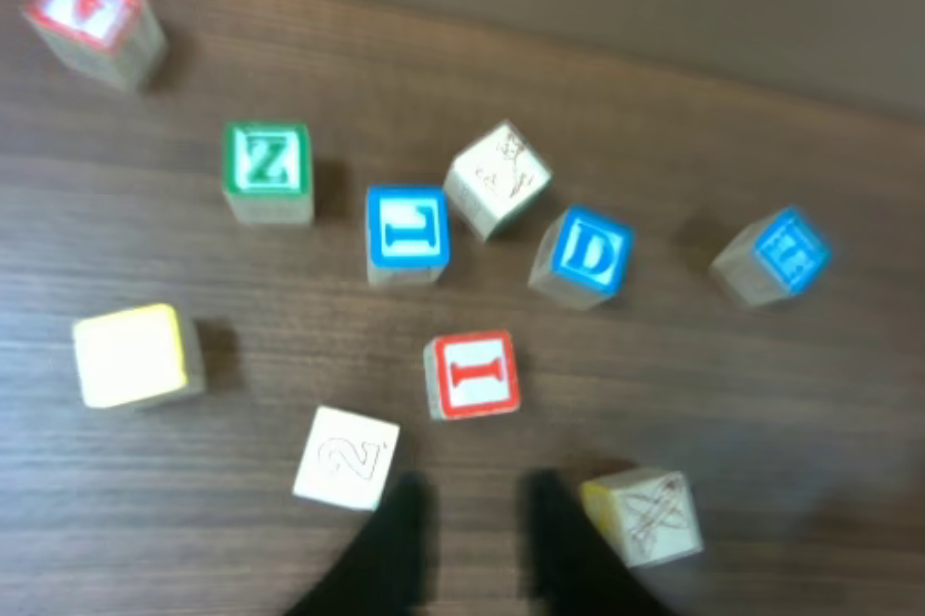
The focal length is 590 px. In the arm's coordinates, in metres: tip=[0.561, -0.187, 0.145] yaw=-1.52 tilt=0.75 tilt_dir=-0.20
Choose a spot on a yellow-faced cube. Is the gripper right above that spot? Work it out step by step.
Yellow-faced cube: at (139, 351)
Spot straight below the gripper: (398, 469)
Offset right in the picture ~ -0.091 m
Offset up in the picture ~ 0.039 m
Picture right, in the arm's axes = (cos(yaw), sin(yaw)) = (cos(-1.52), sin(-1.52)) = (0.051, -0.999)
Picture up, in the arm's axes = (-sin(yaw), cos(yaw)) = (0.999, 0.051)
Move = offset right * picture right + offset up * picture up = -0.091 * (0.051, -0.999) + 0.039 * (0.999, 0.051) = (0.034, 0.093) m
Target = tip + move = (0.561, -0.187) + (0.034, 0.093) = (0.595, -0.094) m
Distance to move = sqrt(0.034**2 + 0.093**2) = 0.099 m
Lined up (within 0.02 m)? 0.099 >= 0.02, so no
